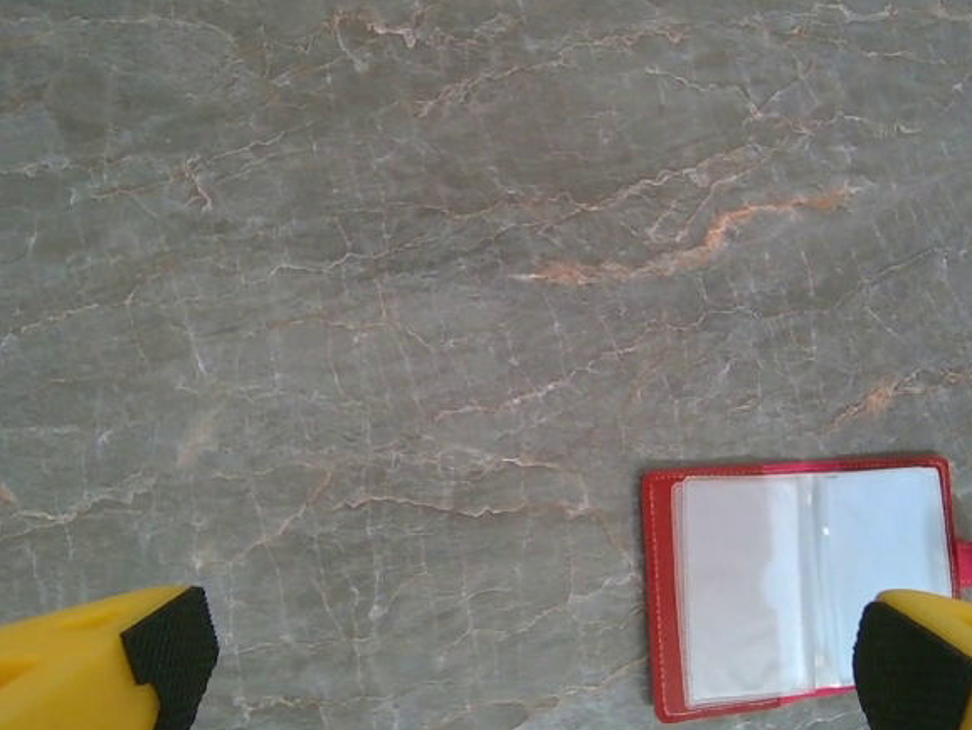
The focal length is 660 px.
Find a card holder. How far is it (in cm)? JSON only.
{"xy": [767, 557], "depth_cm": 28.9}
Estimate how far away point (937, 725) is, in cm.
7.7
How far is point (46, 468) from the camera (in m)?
0.242
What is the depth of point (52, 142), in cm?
25.4
